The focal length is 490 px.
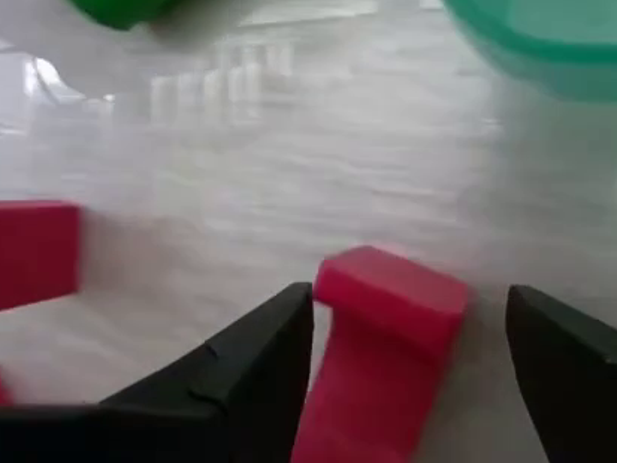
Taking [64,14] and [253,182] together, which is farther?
[64,14]

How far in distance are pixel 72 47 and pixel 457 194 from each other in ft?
0.455

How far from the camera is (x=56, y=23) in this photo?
174 mm

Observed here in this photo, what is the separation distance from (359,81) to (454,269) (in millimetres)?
57

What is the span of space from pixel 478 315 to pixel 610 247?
0.036 meters

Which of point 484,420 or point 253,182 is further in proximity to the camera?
point 253,182

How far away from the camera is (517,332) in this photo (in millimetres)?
97

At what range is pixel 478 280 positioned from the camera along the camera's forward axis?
121 mm

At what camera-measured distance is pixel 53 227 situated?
0.544 feet

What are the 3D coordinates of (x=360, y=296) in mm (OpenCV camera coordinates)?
(11, 13, 99)

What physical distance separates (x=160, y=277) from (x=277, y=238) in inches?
1.81

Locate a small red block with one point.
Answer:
[380,341]

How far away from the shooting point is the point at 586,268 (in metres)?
0.110

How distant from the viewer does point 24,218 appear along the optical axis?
156 mm

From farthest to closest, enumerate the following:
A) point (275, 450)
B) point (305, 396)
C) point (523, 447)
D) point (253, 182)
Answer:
1. point (253, 182)
2. point (523, 447)
3. point (305, 396)
4. point (275, 450)

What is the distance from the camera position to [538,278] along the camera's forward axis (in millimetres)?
115

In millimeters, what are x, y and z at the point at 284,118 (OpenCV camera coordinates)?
(-6, -33, 141)

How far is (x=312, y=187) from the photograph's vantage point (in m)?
0.139
